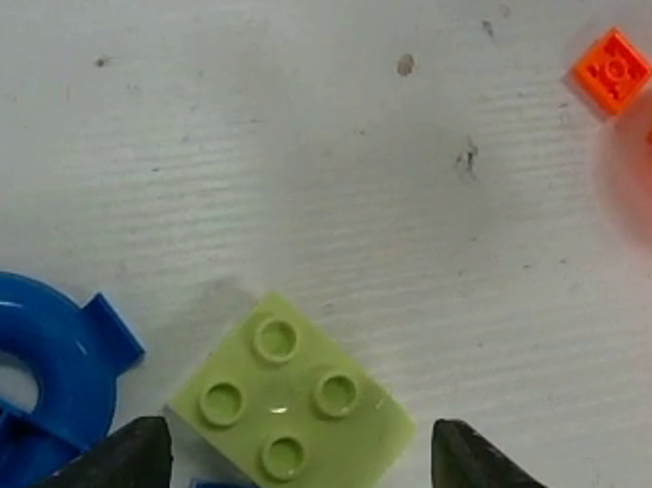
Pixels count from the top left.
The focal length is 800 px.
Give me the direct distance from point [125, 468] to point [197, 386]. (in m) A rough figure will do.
0.04
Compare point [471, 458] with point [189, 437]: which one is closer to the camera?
point [471, 458]
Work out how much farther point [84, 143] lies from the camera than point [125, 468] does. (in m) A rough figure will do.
0.06
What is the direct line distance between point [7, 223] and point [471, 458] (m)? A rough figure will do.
0.11
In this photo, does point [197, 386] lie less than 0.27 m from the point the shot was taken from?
yes
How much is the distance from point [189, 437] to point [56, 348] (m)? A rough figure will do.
0.03
